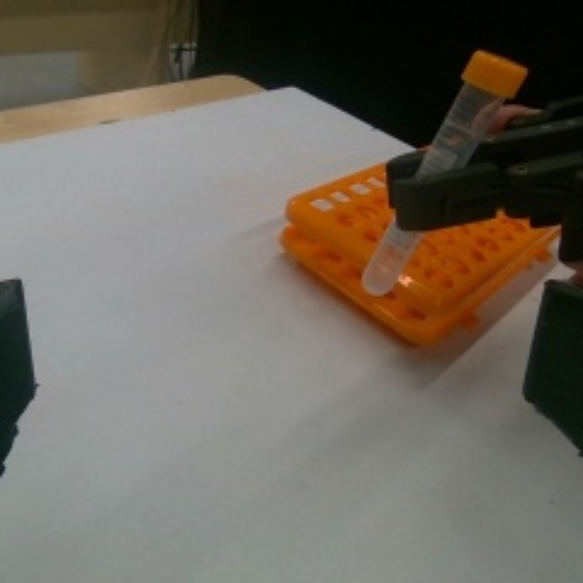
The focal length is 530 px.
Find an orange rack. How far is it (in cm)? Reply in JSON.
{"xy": [467, 258], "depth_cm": 32.7}
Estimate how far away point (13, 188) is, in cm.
38.7
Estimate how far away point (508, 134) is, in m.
0.23
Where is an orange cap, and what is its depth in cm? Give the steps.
Pixel: (494, 74)
Edges: (470, 63), (519, 84)
Size in the image = sqrt((519 - 470)^2 + (84 - 63)^2) = 53 px
True size: about 2.0 cm
Distance = focal length * true size / size in the image = 530 * 2.0 / 53 = 20.0 cm
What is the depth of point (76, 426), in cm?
24.7
